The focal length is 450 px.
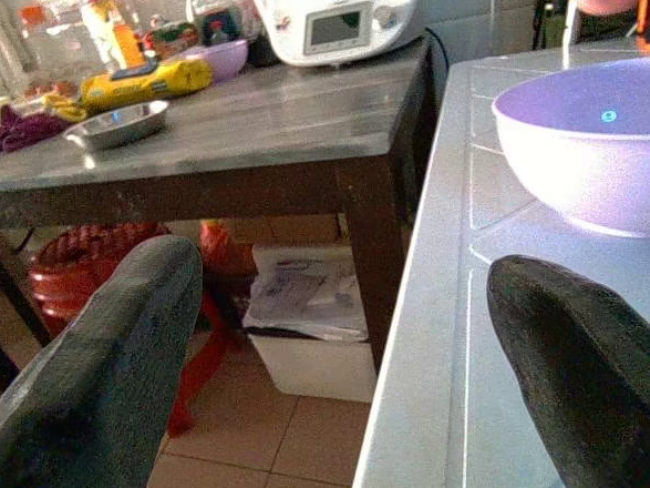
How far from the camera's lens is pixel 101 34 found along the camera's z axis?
1.077 metres

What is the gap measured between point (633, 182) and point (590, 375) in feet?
0.456

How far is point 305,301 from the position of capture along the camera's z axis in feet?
3.135

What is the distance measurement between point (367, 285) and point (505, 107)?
34.1cm

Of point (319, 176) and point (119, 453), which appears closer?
point (119, 453)

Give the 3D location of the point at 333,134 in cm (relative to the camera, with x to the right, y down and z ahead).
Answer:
(0.9, -11.2, 45.9)

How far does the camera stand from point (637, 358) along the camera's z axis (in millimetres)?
63

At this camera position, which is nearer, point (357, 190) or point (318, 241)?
point (357, 190)

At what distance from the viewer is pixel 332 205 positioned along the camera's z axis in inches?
19.72

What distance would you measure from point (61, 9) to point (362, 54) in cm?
87.0

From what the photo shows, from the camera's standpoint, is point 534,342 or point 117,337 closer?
point 117,337

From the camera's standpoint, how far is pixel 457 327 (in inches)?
7.18

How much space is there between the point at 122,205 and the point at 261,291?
19.16 inches

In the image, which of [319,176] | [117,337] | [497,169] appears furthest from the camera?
[319,176]

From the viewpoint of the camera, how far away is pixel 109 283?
76mm

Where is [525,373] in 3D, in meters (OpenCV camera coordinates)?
(0.039, 0.025, 0.089)

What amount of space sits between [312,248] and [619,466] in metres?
1.006

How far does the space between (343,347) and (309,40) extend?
581mm

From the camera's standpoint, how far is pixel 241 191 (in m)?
0.511

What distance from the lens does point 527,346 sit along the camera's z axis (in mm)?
87

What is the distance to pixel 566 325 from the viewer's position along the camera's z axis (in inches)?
2.94

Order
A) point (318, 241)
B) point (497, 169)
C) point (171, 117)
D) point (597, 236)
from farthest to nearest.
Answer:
point (318, 241), point (171, 117), point (497, 169), point (597, 236)

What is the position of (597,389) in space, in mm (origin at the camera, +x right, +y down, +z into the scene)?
(41, 22, 68)
